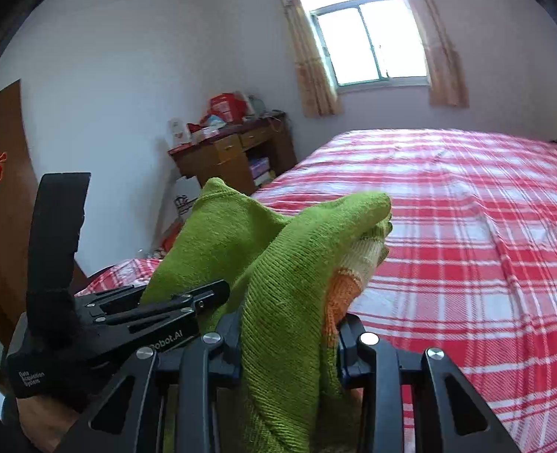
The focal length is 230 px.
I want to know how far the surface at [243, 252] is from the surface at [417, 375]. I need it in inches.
6 in
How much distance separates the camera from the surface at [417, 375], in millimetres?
55 mm
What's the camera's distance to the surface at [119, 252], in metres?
1.50 m
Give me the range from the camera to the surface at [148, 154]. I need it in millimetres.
1665 mm
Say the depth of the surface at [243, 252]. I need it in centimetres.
18 cm
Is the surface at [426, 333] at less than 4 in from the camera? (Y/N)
N
